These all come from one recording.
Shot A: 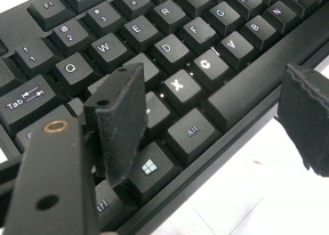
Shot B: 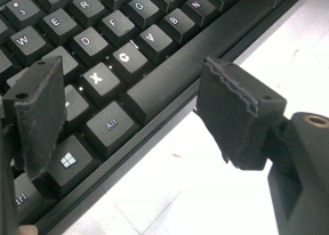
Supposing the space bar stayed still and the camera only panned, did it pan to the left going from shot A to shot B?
No
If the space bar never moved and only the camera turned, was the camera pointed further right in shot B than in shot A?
Yes
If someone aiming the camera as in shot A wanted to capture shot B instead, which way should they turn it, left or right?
Right
